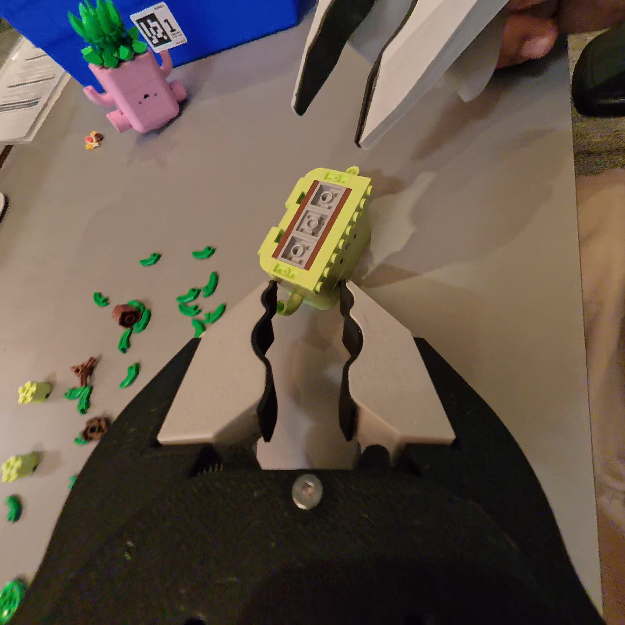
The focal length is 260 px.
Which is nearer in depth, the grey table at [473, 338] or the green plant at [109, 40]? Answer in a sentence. The grey table is in front.
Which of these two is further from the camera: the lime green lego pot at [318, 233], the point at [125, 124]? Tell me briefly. The point at [125, 124].
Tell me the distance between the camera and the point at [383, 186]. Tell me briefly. Around 6.8 inches.
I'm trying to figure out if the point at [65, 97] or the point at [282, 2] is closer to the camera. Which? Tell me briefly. Closer: the point at [282, 2]
